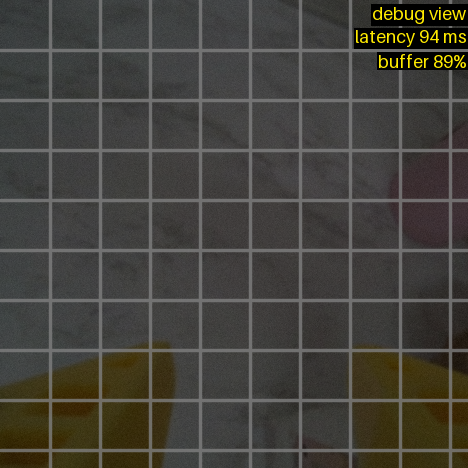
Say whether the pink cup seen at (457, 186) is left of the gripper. no
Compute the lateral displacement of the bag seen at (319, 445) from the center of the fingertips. right: 3.7 centimeters
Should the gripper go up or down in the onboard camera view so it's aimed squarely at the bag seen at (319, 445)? down
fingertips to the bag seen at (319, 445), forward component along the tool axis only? 8.6 centimeters
